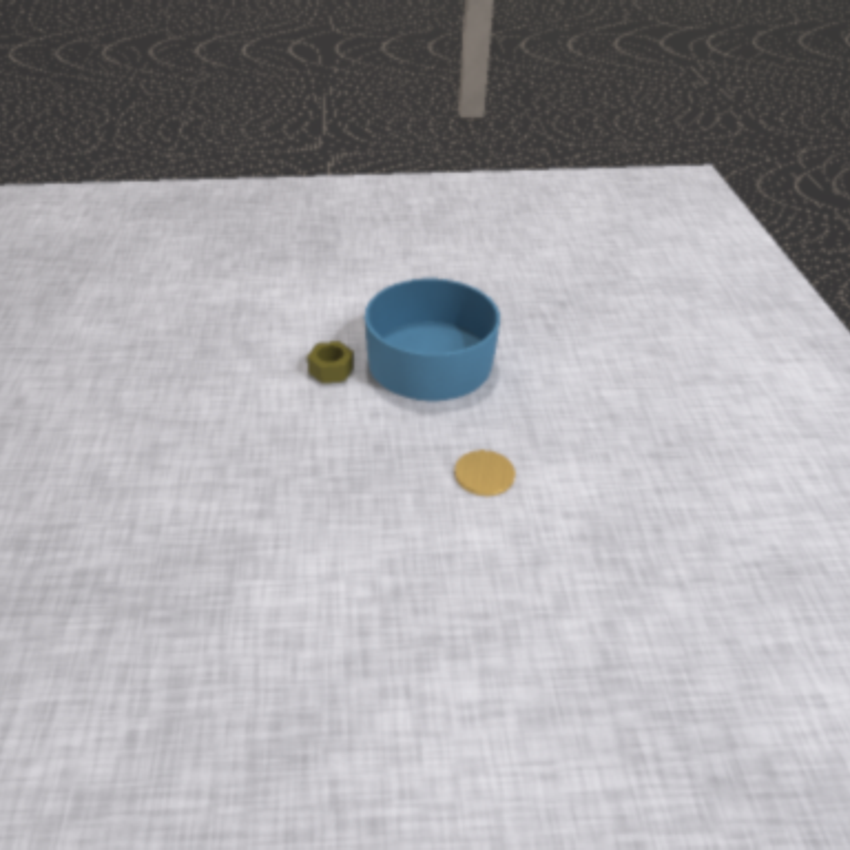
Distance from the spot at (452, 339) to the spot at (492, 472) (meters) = 0.07
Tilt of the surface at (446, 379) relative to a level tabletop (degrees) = 87
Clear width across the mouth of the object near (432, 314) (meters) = 0.05
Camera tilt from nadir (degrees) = 48
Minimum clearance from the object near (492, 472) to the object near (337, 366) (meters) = 0.06
